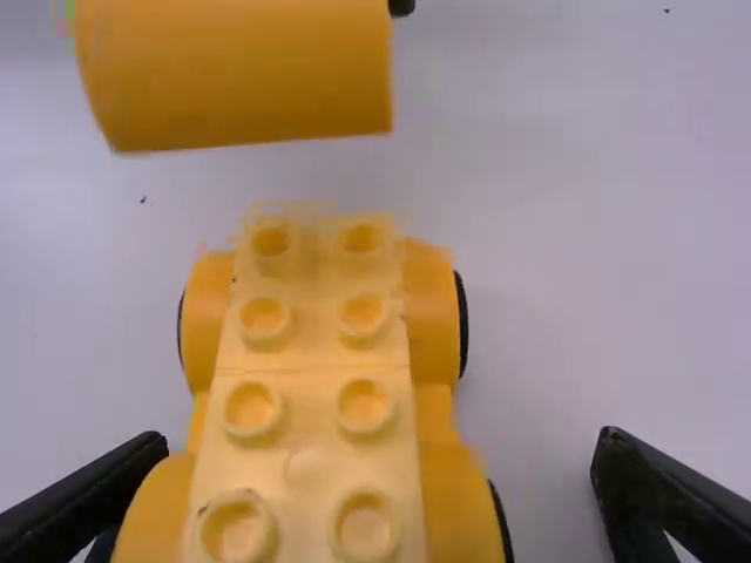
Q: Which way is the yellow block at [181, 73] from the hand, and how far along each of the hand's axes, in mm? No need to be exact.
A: 21 mm to the left, 72 mm up and 17 mm back
